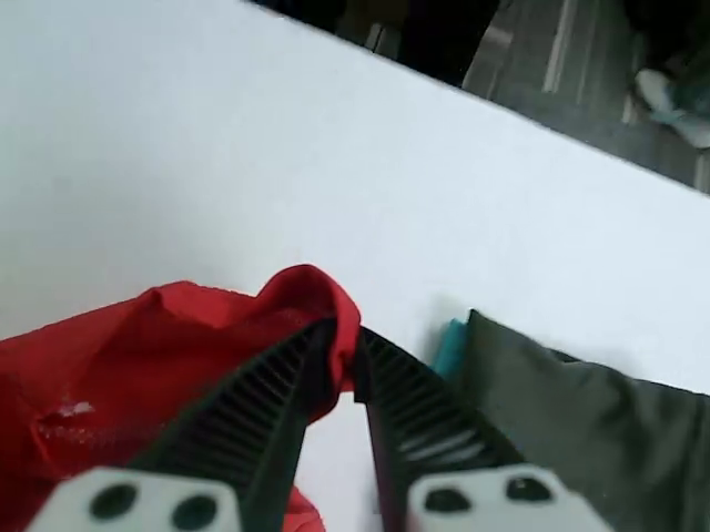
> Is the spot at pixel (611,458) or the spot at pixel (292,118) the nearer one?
spot at pixel (611,458)
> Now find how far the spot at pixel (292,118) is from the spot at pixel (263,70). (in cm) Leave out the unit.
4
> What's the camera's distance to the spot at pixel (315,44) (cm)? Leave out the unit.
37
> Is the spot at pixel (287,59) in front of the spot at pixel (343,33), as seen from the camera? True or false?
true
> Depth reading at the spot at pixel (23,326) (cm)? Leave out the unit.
29
